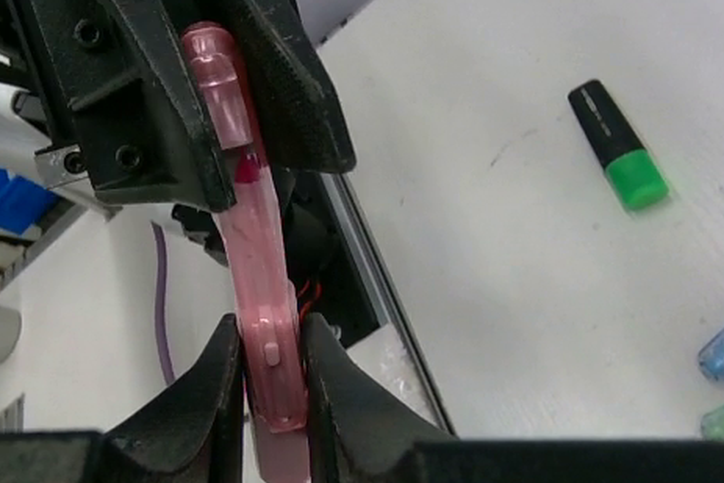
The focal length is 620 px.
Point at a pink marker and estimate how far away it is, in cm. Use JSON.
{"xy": [252, 224], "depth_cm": 11.2}
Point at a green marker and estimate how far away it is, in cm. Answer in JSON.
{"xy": [635, 177], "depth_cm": 38.1}
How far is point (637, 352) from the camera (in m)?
0.359
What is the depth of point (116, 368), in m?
0.681
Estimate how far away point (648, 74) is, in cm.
41.8
